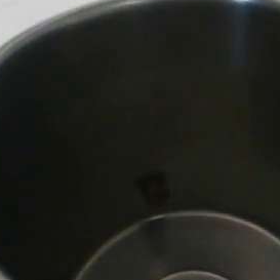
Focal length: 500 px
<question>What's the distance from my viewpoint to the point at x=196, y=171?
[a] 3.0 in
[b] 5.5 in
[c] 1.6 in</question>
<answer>[b] 5.5 in</answer>
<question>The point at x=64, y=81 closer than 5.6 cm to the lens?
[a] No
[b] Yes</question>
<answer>[a] No</answer>
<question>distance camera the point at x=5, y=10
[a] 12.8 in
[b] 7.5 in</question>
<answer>[a] 12.8 in</answer>
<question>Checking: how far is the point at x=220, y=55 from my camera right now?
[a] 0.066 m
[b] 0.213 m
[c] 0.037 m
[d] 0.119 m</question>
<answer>[d] 0.119 m</answer>
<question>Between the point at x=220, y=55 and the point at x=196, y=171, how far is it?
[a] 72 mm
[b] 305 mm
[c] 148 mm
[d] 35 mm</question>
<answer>[d] 35 mm</answer>
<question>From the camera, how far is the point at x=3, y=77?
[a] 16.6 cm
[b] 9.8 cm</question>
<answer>[b] 9.8 cm</answer>
